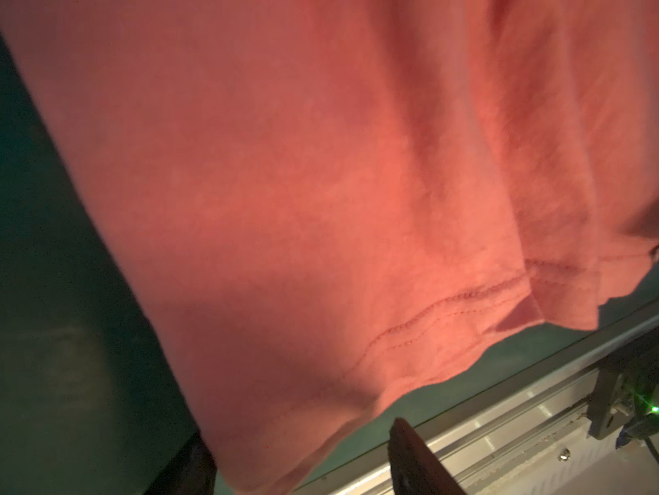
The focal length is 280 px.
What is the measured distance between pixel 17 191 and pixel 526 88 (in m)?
0.134

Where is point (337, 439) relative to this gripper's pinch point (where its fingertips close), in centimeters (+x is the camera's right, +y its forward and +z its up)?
(1.2, 0.8, -1.1)

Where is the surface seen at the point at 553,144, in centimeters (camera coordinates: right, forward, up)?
(7.2, 9.8, 3.1)

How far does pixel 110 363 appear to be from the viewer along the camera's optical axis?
0.231 feet

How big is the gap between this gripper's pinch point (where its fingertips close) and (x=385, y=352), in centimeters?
3.6

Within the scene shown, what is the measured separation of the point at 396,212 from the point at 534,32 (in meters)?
0.060

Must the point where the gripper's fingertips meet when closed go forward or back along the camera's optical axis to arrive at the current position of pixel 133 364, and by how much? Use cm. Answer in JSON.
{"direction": "back", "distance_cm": 1.8}

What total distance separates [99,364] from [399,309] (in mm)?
89

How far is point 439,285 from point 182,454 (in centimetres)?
9.0

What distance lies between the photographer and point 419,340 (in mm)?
98

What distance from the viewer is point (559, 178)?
10.3cm

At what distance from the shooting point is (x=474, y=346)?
11.5 centimetres

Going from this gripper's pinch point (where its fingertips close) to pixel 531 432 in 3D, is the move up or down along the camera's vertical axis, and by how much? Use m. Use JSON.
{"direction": "down", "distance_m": 0.059}

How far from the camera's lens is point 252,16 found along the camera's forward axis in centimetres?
5.9

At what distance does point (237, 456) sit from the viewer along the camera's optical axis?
0.077 m

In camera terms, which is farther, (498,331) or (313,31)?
(498,331)

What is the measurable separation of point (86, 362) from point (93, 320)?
0.012 metres

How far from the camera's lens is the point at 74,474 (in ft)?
0.243

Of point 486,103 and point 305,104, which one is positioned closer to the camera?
point 305,104

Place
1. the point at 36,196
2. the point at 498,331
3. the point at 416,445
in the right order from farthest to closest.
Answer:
the point at 498,331, the point at 416,445, the point at 36,196

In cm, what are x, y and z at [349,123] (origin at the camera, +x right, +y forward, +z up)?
(0.4, 7.0, 2.8)

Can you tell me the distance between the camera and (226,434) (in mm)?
74

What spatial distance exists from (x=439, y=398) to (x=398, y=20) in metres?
0.143

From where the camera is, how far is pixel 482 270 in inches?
3.96

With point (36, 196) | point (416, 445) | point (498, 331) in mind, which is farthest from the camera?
point (498, 331)

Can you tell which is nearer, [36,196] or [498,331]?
[36,196]

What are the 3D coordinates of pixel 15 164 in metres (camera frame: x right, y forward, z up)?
(-0.066, 0.052, 0.016)
